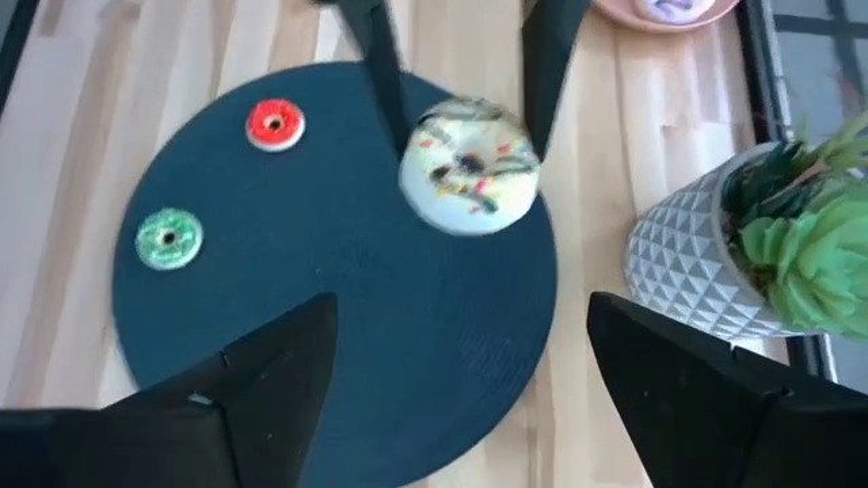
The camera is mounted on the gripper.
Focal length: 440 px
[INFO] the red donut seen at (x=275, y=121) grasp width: 5 centimetres.
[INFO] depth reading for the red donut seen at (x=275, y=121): 40 centimetres.
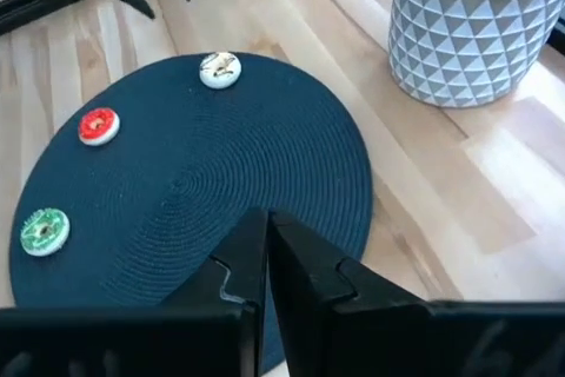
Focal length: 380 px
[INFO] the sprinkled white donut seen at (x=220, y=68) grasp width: 5 centimetres.
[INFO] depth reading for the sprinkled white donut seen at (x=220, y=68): 44 centimetres.
